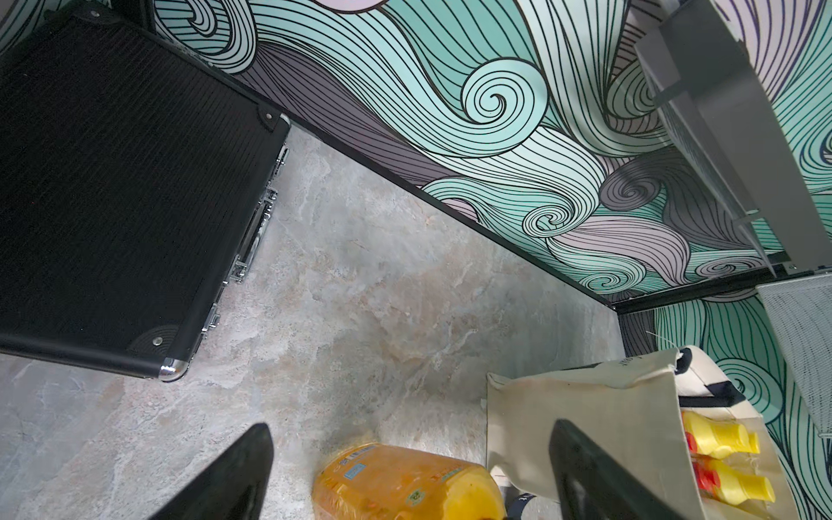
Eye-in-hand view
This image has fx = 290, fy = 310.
Relative to the gripper, the black hard case at (113, 180) is on the left.
Measured from the camera, the black hard case at (113, 180) is 25 centimetres away.
To be aimed dead at the black hard case at (113, 180), I should move in my camera view up.
